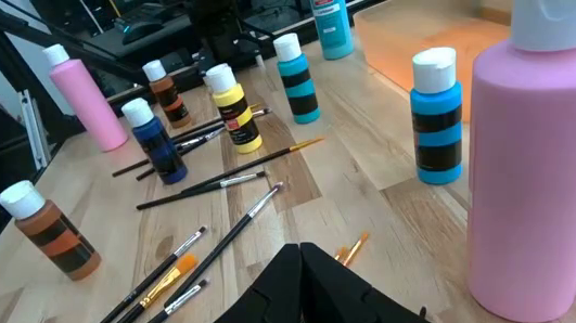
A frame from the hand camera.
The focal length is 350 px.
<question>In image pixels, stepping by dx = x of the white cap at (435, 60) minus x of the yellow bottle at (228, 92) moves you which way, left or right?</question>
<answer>right</answer>
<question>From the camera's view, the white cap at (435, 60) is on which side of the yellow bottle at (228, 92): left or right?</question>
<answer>right</answer>
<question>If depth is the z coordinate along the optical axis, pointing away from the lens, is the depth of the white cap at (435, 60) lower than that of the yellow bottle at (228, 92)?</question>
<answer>yes</answer>
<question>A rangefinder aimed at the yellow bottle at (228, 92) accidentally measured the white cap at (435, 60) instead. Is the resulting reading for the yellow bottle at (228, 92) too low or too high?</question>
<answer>too low</answer>
